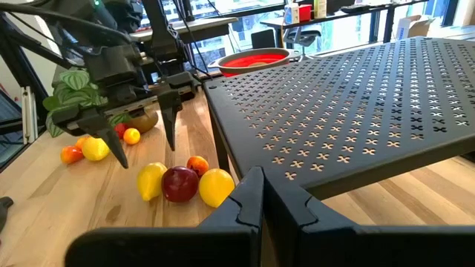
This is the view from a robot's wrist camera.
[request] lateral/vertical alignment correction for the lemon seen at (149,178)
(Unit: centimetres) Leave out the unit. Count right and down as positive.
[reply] [-13.6, +11.2]
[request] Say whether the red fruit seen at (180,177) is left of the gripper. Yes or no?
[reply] Yes
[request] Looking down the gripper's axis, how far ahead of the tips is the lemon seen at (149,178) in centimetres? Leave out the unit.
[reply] 18.4
